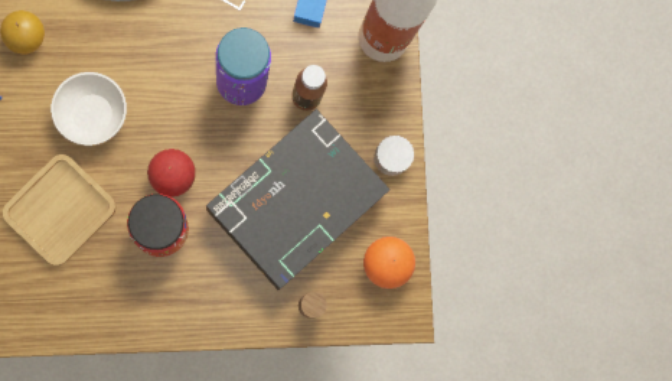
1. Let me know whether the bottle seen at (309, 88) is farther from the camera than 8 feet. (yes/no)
no
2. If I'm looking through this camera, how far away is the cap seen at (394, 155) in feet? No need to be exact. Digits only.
4
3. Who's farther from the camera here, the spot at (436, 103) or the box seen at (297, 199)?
spot at (436, 103)
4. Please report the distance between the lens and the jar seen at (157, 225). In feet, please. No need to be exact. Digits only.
4
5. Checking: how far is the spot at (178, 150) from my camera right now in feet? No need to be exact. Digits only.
4
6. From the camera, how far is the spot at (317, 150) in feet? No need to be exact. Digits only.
4
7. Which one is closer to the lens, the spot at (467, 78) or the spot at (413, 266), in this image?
spot at (413, 266)
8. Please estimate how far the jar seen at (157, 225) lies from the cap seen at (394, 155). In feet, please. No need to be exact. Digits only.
1
